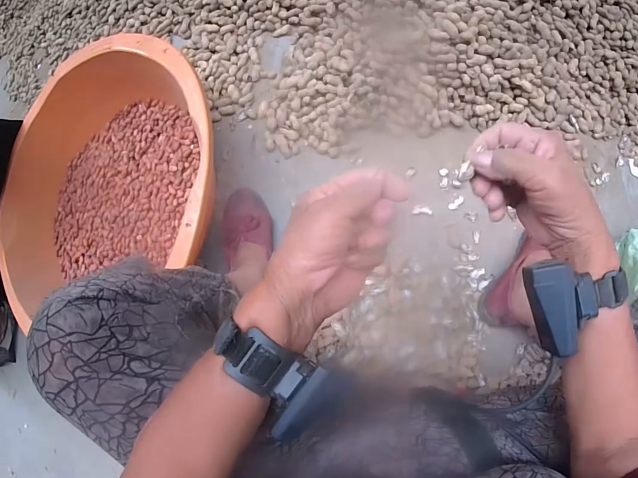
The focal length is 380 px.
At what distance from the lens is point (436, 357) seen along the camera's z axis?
55.0 cm

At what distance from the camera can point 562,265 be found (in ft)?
0.725

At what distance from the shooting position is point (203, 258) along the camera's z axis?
0.640 m

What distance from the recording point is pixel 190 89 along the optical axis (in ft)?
1.513

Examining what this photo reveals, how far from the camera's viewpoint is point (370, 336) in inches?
22.56

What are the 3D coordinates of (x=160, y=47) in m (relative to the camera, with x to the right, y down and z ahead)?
(-0.254, -0.289, 0.478)

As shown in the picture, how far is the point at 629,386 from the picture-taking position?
19.9cm

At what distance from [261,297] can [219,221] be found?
1.389 feet

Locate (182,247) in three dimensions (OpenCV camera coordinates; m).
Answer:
(-0.169, 0.006, 0.443)

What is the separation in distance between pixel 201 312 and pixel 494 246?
18.80 inches

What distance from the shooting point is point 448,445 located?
0.255 m

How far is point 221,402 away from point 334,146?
0.494 meters

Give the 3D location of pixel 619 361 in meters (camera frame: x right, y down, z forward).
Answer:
(0.227, 0.090, 0.208)

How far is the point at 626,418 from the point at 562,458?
0.321 feet

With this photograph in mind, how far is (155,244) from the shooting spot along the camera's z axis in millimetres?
597

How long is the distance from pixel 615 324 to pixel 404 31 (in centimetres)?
57.2

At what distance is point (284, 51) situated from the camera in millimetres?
652
